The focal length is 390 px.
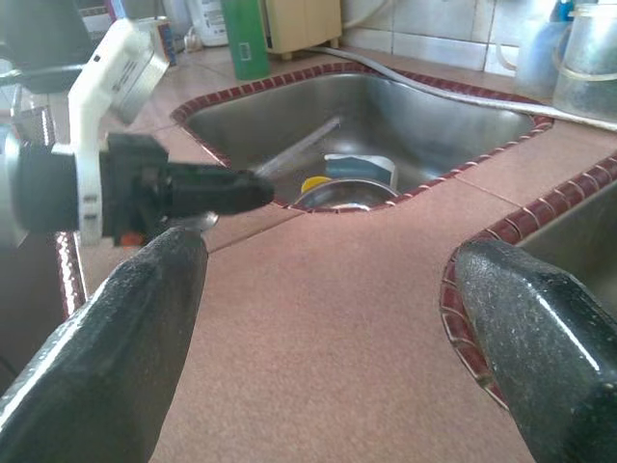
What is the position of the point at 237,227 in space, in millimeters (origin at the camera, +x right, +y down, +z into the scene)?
(-53, 0, 291)

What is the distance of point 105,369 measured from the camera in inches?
2.09

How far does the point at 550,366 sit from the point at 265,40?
0.713 m

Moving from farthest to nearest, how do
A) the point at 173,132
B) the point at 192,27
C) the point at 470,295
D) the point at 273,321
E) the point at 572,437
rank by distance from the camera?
the point at 192,27 > the point at 173,132 > the point at 273,321 > the point at 470,295 > the point at 572,437

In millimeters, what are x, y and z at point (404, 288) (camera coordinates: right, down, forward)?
(55, 36, 222)

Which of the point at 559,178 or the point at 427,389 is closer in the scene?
the point at 427,389

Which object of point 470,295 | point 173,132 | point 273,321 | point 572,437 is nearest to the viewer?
point 572,437

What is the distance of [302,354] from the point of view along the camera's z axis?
193 mm

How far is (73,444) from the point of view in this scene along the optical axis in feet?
0.161

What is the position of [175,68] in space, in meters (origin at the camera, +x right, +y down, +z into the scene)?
(-0.267, -0.320, 0.779)

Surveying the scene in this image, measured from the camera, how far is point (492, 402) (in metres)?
0.163

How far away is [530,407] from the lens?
0.229 feet

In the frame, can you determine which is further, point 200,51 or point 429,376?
point 200,51

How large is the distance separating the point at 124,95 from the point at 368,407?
8.21 inches

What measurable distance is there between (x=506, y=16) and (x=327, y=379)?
52.9cm

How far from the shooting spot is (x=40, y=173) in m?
0.199

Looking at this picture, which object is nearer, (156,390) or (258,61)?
(156,390)

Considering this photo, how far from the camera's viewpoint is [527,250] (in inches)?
10.53

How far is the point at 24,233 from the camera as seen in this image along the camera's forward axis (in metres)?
0.209

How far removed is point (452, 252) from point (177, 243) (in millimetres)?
197

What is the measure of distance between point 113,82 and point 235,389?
0.175 meters

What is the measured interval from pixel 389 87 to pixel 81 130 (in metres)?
0.488

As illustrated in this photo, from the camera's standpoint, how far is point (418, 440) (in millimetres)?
154
